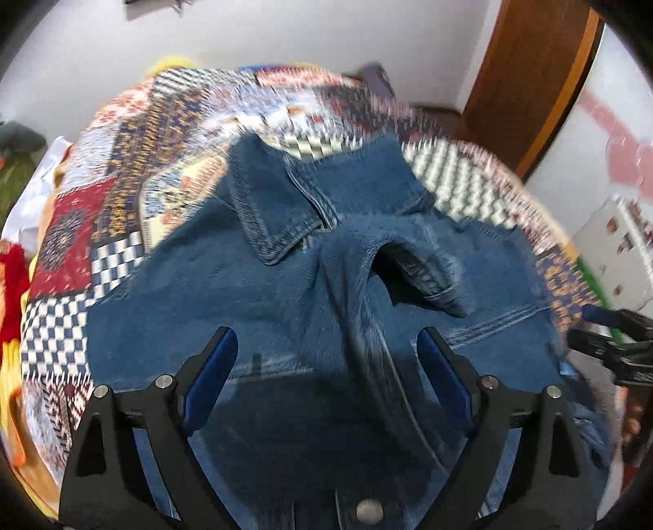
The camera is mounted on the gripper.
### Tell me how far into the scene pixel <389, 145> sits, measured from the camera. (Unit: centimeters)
Approx. 23.1 centimeters

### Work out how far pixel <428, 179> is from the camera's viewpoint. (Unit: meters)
Approx. 0.294 meters

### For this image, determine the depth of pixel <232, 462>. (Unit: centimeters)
Approx. 11.9 centimeters

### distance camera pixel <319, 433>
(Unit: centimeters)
Approx. 13.6 centimeters

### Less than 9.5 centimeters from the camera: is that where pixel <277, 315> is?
No

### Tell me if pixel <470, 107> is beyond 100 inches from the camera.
No

